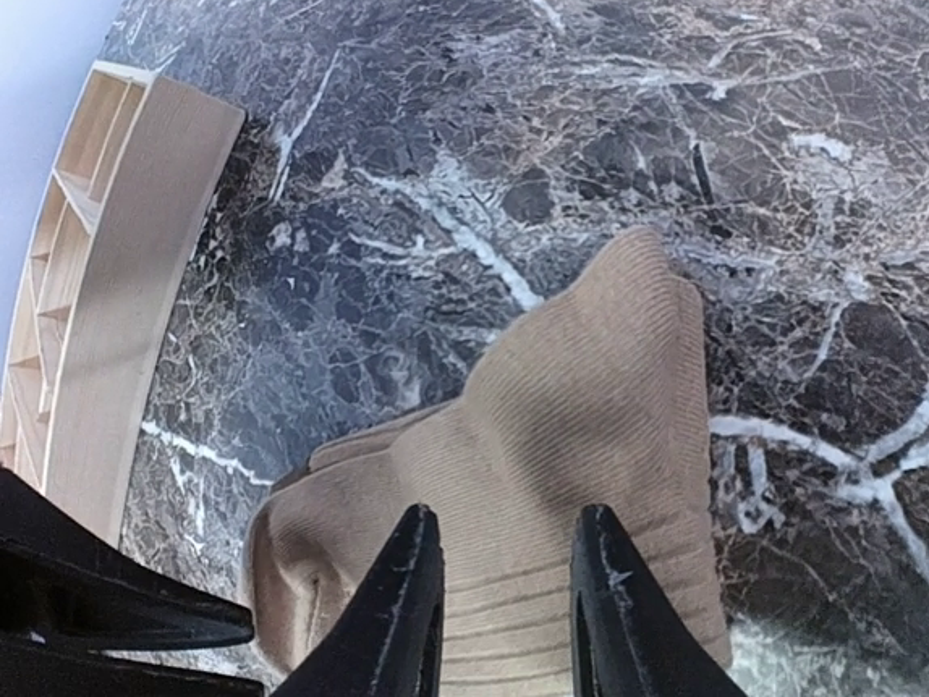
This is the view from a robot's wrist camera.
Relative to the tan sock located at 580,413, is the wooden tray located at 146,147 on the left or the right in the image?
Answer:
Left
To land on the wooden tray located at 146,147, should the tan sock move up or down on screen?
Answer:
Up
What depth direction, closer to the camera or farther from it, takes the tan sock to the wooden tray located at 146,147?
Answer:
Farther
